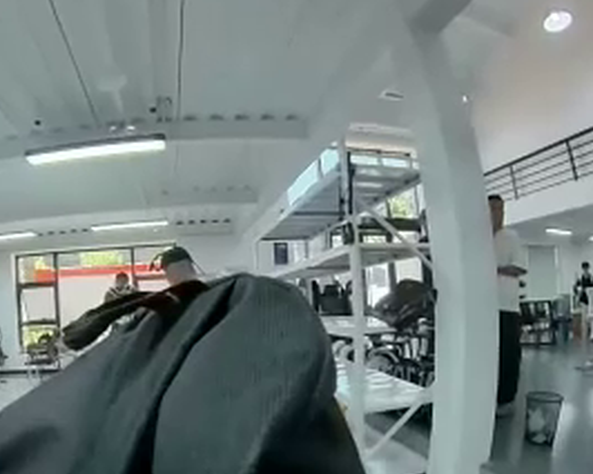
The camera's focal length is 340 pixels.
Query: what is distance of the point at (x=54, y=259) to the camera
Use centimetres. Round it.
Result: Maybe 420 centimetres.
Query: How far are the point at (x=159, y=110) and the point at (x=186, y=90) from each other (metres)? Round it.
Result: It's about 0.34 metres.
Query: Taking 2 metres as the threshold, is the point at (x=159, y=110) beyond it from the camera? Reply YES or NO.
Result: YES
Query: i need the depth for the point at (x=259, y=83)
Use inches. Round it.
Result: That's 105 inches.
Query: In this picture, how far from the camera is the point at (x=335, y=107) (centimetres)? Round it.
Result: Approximately 285 centimetres.
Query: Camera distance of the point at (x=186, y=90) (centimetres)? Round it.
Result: I'd estimate 253 centimetres.
